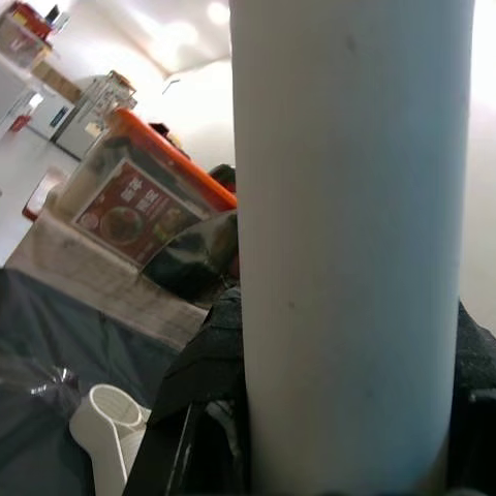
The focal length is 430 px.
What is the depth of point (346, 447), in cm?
5.7
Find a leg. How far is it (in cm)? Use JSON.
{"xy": [351, 238], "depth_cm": 5.5}
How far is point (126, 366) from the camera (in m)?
0.569
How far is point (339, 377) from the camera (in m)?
0.055
